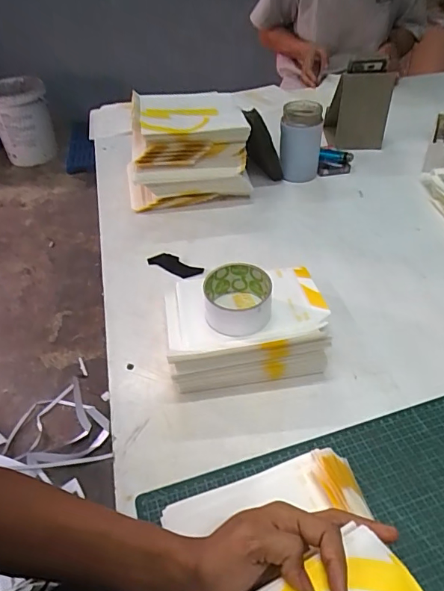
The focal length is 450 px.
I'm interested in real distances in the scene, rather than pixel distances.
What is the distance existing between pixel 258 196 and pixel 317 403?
0.48 m

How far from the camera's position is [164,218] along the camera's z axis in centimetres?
85.4

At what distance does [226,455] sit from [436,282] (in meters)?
0.41

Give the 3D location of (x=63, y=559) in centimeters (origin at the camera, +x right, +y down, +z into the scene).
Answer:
(-13.1, 21.7, 37.1)

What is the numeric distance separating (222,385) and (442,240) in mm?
452

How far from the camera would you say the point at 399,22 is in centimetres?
138.2

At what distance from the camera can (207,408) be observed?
515mm

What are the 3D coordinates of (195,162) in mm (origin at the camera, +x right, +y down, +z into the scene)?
(-48, -239, 816)

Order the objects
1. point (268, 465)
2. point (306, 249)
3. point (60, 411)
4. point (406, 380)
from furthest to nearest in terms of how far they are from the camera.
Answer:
point (60, 411), point (306, 249), point (406, 380), point (268, 465)

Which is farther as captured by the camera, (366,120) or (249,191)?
(366,120)

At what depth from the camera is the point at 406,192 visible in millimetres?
860

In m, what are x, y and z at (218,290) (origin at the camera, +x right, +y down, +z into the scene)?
(-0.005, -0.007, 0.599)

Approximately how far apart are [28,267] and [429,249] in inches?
68.55

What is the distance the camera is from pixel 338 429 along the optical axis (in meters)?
0.49

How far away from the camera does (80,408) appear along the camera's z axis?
1351 mm

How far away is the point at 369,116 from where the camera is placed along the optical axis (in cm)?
100.8

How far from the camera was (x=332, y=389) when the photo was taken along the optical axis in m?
0.53

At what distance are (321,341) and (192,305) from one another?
0.17 meters

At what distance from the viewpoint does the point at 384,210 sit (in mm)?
823

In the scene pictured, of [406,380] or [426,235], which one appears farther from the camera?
[426,235]

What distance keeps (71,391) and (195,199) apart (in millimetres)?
823

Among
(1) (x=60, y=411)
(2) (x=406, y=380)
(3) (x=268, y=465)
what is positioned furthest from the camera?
(1) (x=60, y=411)

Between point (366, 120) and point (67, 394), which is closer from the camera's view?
point (366, 120)
